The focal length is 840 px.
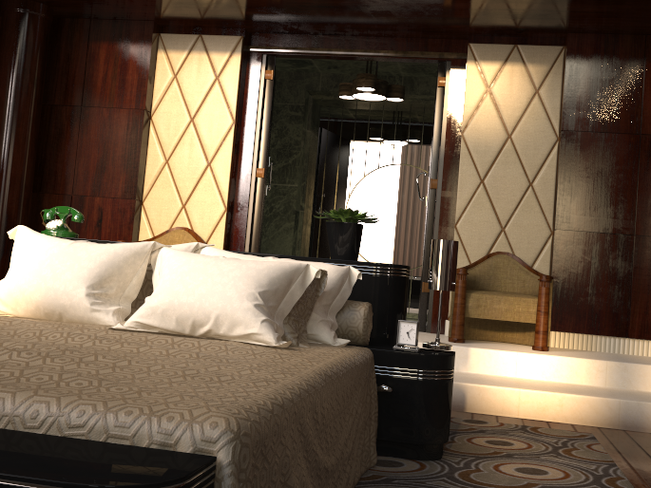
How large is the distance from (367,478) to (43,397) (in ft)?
4.62

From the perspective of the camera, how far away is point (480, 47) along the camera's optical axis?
532cm

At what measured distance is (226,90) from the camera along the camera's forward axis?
5614 mm

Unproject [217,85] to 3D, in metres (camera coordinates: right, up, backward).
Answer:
(-0.73, 1.06, -5.63)

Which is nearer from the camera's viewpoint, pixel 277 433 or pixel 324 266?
pixel 277 433

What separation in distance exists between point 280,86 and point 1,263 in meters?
2.90

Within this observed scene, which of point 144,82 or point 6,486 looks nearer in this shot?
point 6,486

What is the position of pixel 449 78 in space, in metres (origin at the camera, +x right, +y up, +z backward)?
(0.81, 1.09, -5.51)

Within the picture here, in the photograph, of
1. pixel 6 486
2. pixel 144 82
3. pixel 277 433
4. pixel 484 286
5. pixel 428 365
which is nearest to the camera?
pixel 6 486

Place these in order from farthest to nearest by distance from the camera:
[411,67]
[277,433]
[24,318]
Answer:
[411,67], [24,318], [277,433]

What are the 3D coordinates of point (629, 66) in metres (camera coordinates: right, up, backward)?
(1.84, 1.07, -5.07)

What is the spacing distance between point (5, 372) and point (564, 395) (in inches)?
120

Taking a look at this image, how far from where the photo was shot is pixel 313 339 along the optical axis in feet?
9.00

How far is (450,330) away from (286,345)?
2.58 meters

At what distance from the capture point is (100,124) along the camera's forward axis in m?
5.66

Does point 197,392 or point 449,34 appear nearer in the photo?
point 197,392

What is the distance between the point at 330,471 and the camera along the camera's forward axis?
6.65 feet

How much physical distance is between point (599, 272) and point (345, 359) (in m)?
3.12

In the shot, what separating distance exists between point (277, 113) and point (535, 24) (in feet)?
9.00

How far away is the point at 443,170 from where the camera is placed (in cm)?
546

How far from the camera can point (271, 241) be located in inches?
282

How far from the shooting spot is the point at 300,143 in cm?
715

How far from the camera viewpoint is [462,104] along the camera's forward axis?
215 inches
